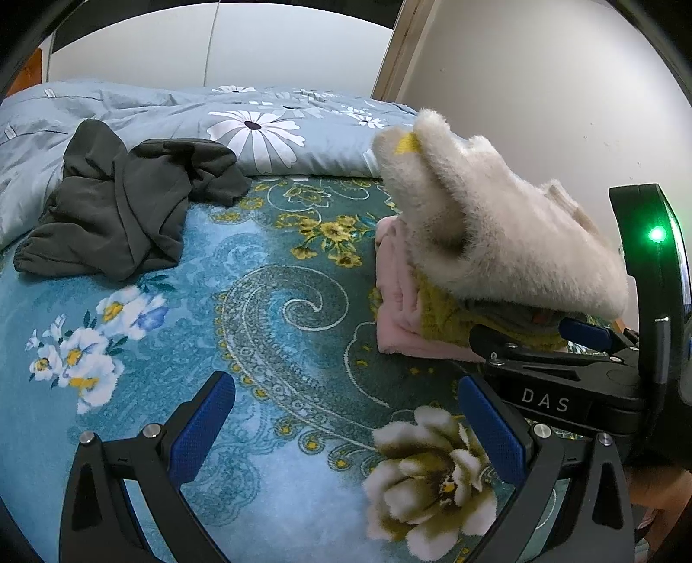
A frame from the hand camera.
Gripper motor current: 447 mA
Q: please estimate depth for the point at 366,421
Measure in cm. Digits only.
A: 23.3
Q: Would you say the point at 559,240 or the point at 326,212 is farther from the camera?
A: point at 326,212
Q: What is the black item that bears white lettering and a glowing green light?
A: It is part of a gripper device.
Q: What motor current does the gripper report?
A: The gripper reports a motor current of 447 mA.
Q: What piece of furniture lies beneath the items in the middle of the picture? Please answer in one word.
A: Bed
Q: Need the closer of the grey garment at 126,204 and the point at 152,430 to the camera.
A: point at 152,430
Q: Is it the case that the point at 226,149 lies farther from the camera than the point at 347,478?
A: yes
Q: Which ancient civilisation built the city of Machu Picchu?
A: The Inca civilisation
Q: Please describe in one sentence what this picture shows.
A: A gripper with blue pads is positioned over a bed with floral patterned bedding, on which lie a crumpled dark grey cloth and a stack of folded fabric items topped by a fluffy cream one.
